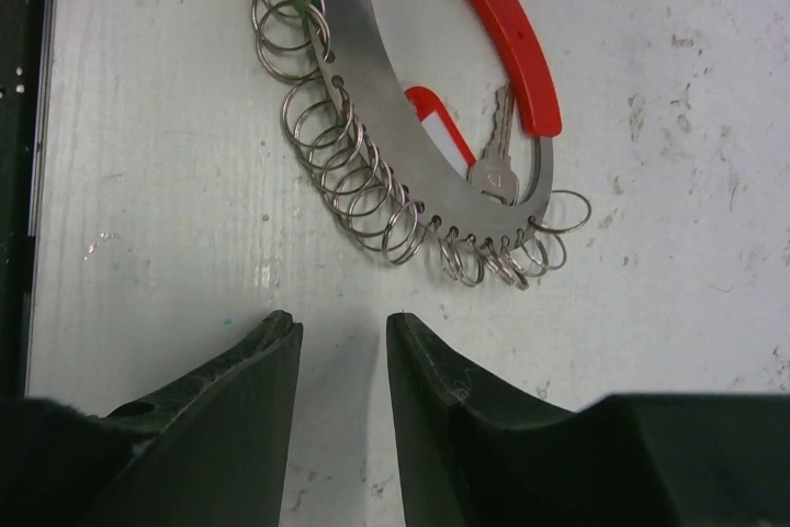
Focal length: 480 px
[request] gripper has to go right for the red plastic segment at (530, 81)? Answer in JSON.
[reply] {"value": true}
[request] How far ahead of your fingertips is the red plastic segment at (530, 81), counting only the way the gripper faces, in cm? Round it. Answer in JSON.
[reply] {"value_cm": 9}
